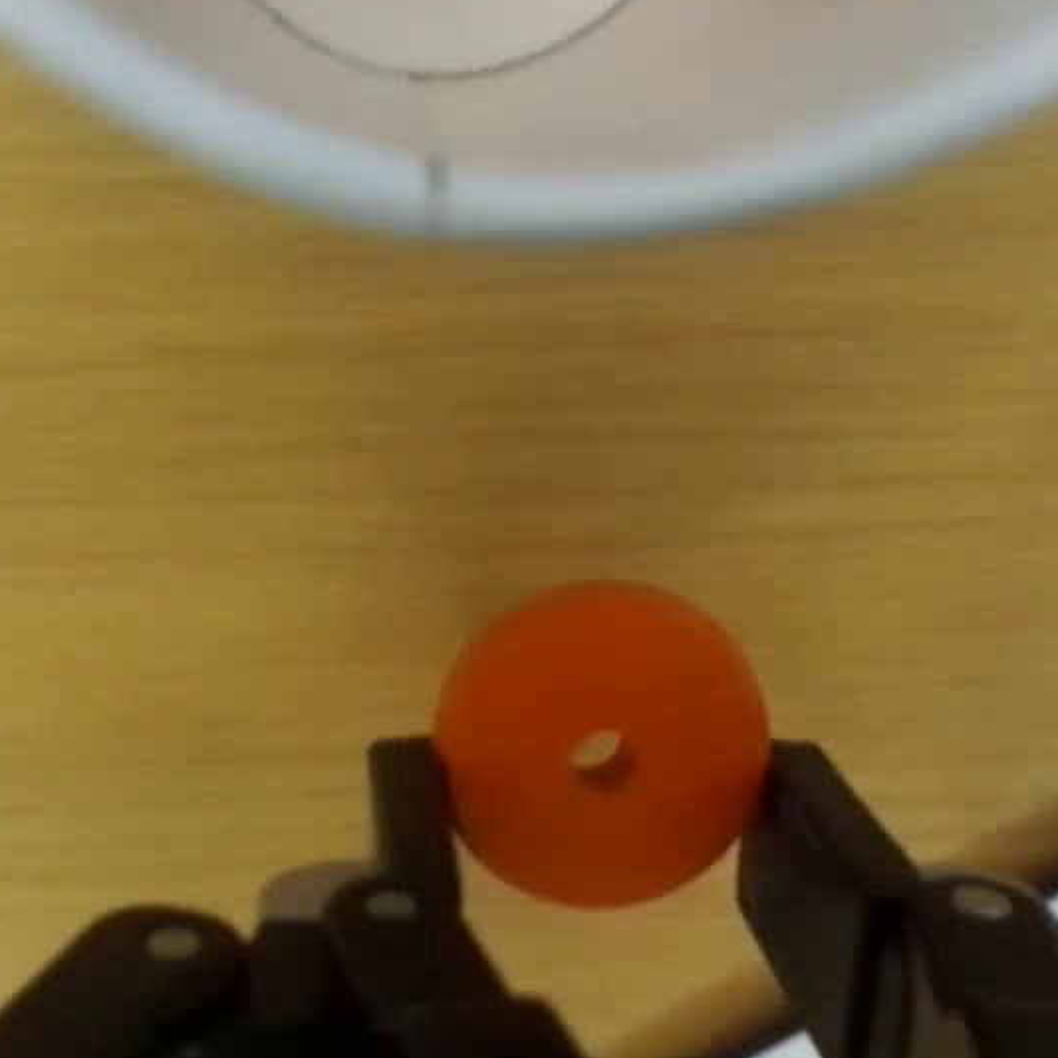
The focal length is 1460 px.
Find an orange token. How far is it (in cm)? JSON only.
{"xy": [598, 709], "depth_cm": 15.9}
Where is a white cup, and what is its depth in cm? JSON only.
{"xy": [457, 74], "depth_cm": 16.4}
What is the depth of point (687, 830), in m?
0.159
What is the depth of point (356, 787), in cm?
19.3
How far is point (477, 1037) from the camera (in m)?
0.099
